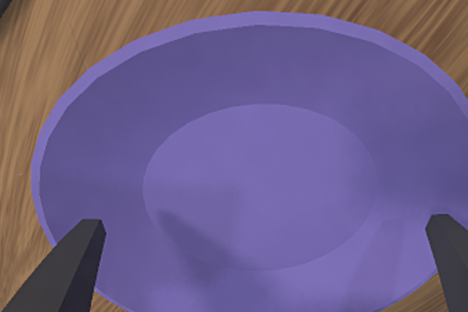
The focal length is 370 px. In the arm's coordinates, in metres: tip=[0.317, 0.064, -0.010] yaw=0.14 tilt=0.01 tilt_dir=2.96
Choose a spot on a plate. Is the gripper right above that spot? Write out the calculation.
Plate: pixel (261, 171)
Where the gripper would land: (268, 177)
Error right in the picture ~ -0.003 m
Error up in the picture ~ 0.003 m
Picture right, in the arm's axes = (cos(yaw), sin(yaw)) = (cos(0.14), sin(0.14)) = (0.990, 0.140)
Picture up, in the arm's axes = (-sin(yaw), cos(yaw)) = (-0.140, 0.990)
Move = error right * picture right + error up * picture up = -0.003 * (0.990, 0.140) + 0.003 * (-0.140, 0.990) = (-0.003, 0.003) m
Goal = tip + move = (0.317, 0.064) + (-0.003, 0.003) = (0.314, 0.067) m
Distance to move = sqrt((-0.003)**2 + 0.003**2) = 0.004 m
Lined up (within 0.02 m)? 0.004 < 0.02, so yes
